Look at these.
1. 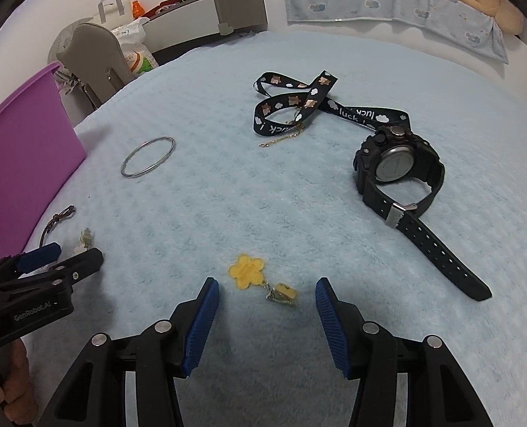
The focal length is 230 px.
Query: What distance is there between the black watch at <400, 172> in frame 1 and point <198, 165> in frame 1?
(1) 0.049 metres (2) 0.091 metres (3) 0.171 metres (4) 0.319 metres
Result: 3
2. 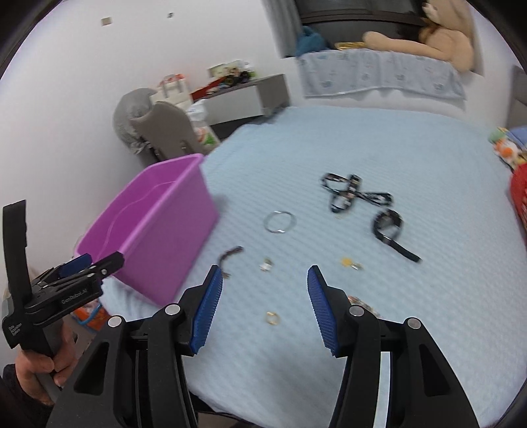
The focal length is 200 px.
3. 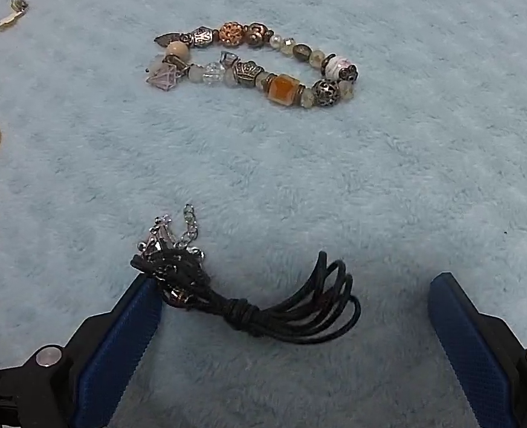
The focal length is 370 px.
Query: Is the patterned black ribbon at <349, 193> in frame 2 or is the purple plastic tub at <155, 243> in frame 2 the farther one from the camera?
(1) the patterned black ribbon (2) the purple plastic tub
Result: 1
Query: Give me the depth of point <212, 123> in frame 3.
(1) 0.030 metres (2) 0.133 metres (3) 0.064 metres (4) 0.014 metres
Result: 2
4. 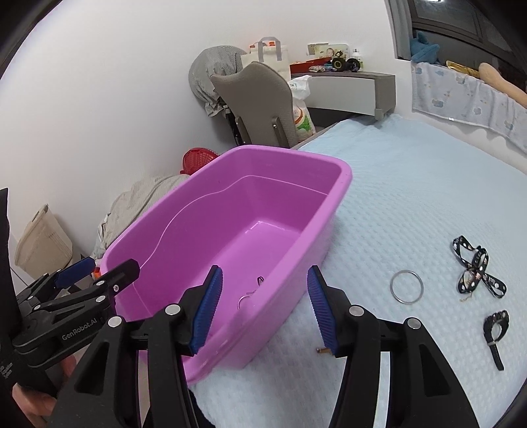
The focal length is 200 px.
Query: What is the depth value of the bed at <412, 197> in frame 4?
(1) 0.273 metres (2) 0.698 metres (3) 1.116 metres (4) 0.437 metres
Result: 4
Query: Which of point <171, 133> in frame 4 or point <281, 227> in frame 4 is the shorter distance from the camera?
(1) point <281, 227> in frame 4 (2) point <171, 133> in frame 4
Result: 1
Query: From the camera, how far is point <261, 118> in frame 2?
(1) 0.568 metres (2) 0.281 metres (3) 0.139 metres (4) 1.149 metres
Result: 4
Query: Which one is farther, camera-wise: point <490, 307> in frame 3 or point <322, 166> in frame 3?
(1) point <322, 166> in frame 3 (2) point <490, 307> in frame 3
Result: 1
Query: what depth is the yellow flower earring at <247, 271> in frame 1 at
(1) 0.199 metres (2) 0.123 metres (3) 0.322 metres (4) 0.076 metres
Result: 2
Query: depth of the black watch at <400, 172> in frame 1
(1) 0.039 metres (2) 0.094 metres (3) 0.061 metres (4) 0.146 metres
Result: 4
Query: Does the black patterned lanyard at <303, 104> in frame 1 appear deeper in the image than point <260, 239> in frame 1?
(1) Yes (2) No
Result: 1
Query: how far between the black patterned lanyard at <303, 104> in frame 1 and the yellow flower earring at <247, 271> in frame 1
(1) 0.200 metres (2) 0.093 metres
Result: 1
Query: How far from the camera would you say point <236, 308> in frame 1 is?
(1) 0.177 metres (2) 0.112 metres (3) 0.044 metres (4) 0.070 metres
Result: 2
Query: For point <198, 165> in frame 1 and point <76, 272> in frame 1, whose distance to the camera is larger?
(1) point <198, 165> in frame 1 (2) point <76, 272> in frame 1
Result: 1
